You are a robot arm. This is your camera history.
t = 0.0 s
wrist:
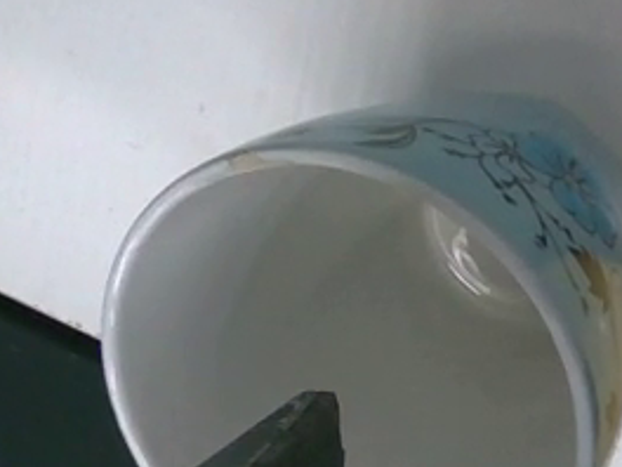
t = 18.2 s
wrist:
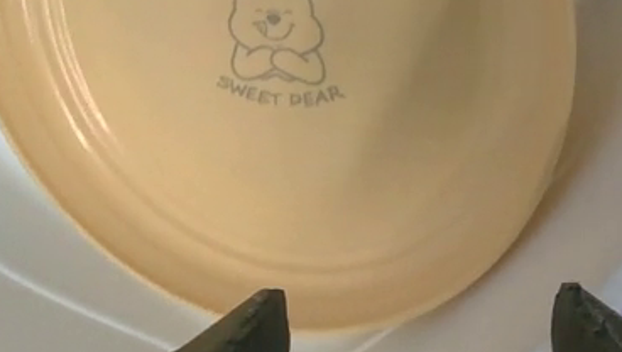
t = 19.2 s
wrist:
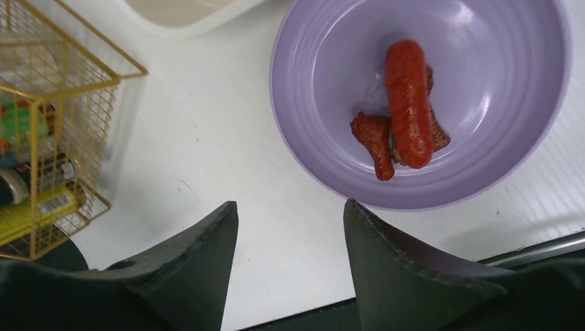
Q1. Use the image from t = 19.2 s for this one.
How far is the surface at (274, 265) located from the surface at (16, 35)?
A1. Estimated: 36.8 centimeters.

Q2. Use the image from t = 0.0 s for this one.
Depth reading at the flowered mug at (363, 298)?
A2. Around 21.9 centimeters.

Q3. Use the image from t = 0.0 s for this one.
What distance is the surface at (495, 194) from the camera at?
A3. Estimated at 14.2 centimeters.

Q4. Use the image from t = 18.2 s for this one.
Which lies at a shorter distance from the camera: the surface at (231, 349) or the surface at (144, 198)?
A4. The surface at (231, 349) is in front.

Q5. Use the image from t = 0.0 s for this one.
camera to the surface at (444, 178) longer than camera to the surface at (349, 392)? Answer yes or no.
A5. No.

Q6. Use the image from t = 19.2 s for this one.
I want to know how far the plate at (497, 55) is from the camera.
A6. Around 20.3 centimeters.

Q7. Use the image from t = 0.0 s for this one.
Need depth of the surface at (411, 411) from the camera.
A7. Maybe 20.2 centimeters.

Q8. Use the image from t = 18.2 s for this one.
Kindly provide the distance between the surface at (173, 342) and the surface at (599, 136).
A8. I get 19.1 centimeters.

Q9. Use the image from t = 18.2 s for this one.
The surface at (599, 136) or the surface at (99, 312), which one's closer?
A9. The surface at (599, 136), it seems.

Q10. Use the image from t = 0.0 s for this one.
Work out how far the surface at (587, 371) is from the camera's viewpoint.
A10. Estimated at 13.5 centimeters.

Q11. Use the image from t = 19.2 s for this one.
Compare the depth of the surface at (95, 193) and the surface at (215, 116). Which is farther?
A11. The surface at (95, 193) is farther.

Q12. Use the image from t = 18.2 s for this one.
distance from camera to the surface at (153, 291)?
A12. Around 31.1 centimeters.

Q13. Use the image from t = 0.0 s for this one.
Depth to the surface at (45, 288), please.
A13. Somewhere near 32.6 centimeters.

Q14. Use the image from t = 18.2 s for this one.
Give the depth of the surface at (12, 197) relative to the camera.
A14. 31.4 centimeters from the camera.

